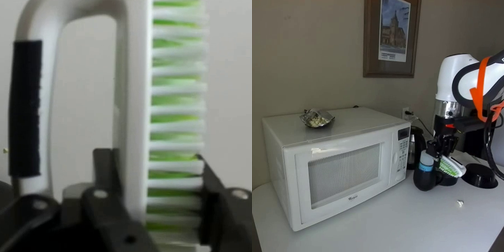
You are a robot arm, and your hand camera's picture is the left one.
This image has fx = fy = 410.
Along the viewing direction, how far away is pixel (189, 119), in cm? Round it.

14 cm.

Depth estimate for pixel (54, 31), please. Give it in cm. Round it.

14 cm.

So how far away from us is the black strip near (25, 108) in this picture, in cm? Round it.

13 cm.

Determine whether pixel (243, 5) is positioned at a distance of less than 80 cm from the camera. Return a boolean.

True

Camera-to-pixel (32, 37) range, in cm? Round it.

13 cm.

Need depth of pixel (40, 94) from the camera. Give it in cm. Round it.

13 cm.

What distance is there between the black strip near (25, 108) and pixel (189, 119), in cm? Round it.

5 cm.

